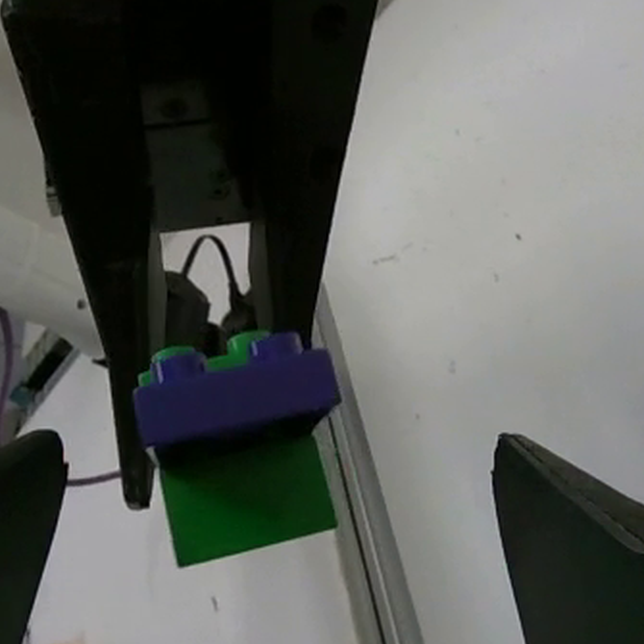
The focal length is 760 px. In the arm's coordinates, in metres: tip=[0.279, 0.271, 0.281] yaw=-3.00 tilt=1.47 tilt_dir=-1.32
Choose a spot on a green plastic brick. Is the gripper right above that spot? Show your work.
Green plastic brick: at (256, 498)
Spot straight below the gripper: (275, 447)
Error right in the image ≈ -0.002 m
Error up in the image ≈ -0.011 m
Image right, in the arm's axes = (cos(yaw), sin(yaw)) = (cos(-3.00), sin(-3.00)) = (-0.990, -0.141)
Image up, in the arm's axes = (-sin(yaw), cos(yaw)) = (0.141, -0.990)
Move = error right * image right + error up * image up = -0.002 * (-0.990, -0.141) + (-0.011) * (0.141, -0.990) = (0.000, 0.011) m
Target = tip + move = (0.279, 0.271) + (0.000, 0.011) = (0.279, 0.282) m
Distance to move = sqrt(0.000^2 + 0.011^2) = 0.011 m
Lined up (within 0.02 m)? 0.011 < 0.02, so yes
